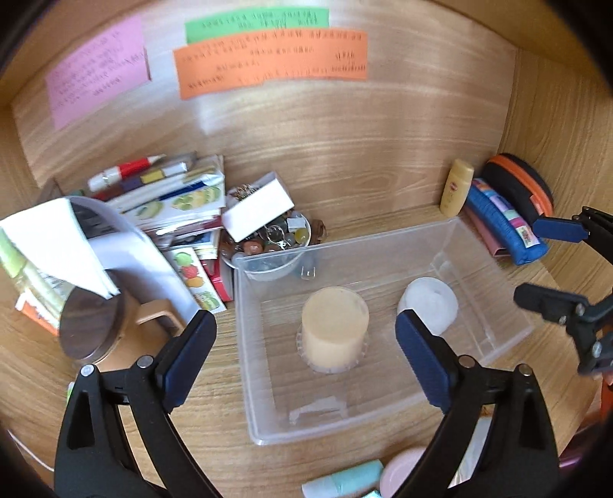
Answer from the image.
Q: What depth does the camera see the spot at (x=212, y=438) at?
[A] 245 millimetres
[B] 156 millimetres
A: B
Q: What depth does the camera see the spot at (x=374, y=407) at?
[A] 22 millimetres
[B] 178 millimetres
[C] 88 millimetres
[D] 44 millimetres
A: B
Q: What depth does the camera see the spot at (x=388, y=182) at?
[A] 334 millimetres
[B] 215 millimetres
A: A
